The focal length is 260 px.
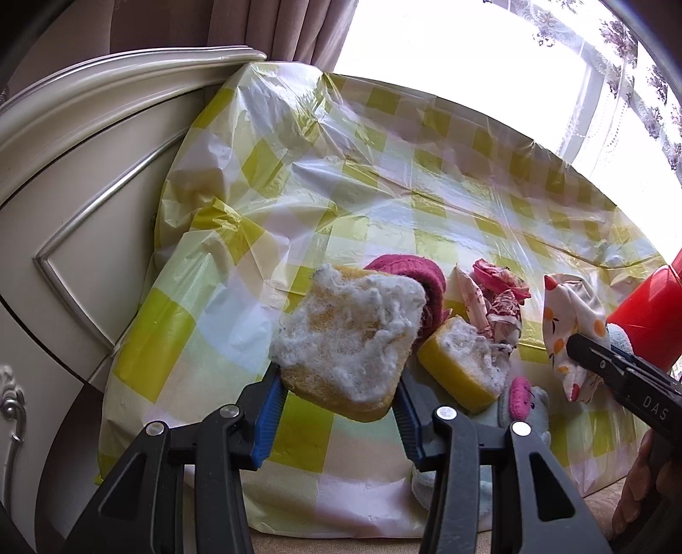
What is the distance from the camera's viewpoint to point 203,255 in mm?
153

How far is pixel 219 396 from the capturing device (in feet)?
0.456

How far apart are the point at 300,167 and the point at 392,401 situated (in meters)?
0.276

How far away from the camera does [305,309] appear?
112 millimetres

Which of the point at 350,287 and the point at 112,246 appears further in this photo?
the point at 112,246

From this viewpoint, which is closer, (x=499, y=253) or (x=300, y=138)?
(x=300, y=138)

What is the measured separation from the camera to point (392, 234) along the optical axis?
0.979ft

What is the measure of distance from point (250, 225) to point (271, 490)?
0.187 meters

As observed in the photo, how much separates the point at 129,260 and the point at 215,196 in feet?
0.292

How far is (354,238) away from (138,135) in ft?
0.777

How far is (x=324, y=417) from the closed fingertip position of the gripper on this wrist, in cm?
5.1

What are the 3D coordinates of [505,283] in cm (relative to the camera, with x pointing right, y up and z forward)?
(16.5, 1.0, 21.7)

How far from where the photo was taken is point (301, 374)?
0.098m

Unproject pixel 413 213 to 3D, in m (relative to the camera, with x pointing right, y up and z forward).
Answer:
(0.106, 0.110, 0.339)

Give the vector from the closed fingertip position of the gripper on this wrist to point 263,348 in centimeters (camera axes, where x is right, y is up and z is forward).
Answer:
(-5.2, -0.4, 4.8)

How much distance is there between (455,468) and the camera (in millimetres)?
53

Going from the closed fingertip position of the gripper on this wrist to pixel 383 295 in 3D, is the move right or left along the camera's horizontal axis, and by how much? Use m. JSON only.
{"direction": "right", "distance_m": 0.019}

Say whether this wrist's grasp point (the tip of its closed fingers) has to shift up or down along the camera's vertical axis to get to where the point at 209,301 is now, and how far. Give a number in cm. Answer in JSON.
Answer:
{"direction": "up", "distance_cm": 3.0}

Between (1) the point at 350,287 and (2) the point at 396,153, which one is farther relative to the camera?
(2) the point at 396,153

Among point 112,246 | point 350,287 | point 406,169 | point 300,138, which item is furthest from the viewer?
point 406,169

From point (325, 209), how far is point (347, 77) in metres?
0.357

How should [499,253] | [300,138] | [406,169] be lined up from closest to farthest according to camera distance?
[300,138] → [499,253] → [406,169]

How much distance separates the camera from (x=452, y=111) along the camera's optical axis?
398mm

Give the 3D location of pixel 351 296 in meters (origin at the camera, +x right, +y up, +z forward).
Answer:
(0.006, -0.001, 0.108)

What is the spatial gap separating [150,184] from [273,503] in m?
0.251

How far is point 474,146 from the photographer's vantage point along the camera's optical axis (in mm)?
417

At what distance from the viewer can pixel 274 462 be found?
0.428 feet
